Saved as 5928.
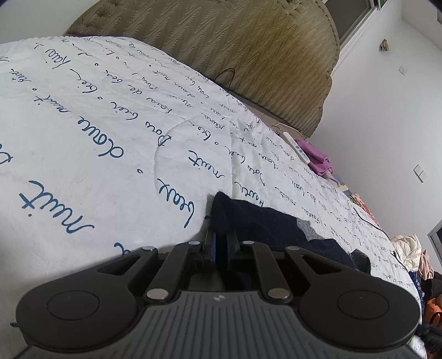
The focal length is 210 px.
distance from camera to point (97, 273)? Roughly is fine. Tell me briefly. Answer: Roughly 0.06 metres.
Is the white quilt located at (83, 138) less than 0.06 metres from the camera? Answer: no
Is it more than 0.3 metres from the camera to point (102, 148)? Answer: no
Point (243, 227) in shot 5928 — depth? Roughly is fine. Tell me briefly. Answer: Close to 0.16 metres.
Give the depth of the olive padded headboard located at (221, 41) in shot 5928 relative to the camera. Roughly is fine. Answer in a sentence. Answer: The depth is 0.68 metres.
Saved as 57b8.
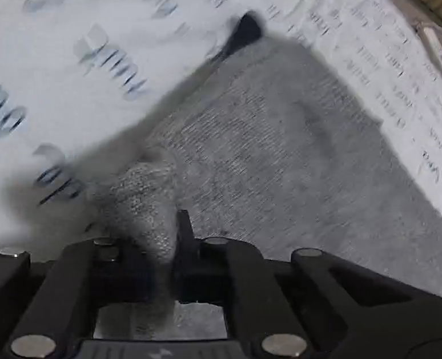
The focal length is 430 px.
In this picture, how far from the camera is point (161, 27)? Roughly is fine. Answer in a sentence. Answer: The camera is 0.22 metres from point (161, 27).
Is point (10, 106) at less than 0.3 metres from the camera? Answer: yes
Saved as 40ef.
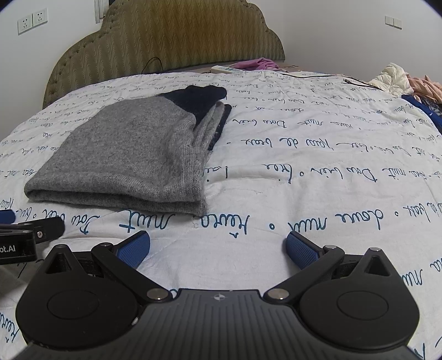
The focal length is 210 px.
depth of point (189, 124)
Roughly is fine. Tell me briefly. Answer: Estimated at 0.19 metres.
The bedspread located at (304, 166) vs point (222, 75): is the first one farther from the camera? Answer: no
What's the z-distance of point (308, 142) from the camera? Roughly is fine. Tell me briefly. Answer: Looks like 0.24 metres.
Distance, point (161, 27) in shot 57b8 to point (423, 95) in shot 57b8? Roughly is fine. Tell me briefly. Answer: 0.42 metres or so.
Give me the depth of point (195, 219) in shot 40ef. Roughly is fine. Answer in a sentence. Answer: That's 0.15 metres.
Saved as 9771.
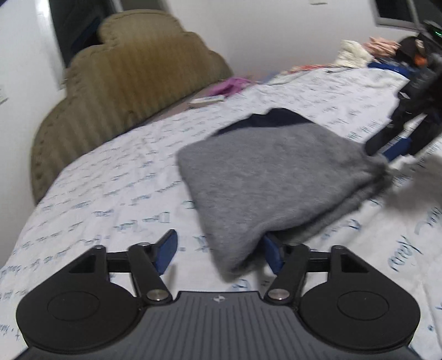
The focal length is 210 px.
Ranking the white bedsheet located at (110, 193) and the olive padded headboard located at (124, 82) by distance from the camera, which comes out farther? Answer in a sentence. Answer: The olive padded headboard is farther.
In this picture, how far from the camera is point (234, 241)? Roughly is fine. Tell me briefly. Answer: Roughly 0.15 metres from the viewpoint.
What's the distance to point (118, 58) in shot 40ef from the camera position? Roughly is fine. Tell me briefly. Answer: Somewhere near 0.83 metres.
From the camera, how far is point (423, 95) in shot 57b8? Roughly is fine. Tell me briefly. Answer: Approximately 0.51 metres.
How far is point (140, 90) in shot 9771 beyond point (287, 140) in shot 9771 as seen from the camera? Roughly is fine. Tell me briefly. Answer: About 0.85 metres.
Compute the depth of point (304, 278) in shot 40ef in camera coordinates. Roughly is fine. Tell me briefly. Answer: 0.06 metres from the camera.
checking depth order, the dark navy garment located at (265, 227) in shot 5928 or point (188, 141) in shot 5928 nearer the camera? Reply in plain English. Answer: The dark navy garment located at (265, 227) in shot 5928, it seems.
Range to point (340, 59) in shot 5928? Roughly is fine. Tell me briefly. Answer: Close to 1.21 metres.
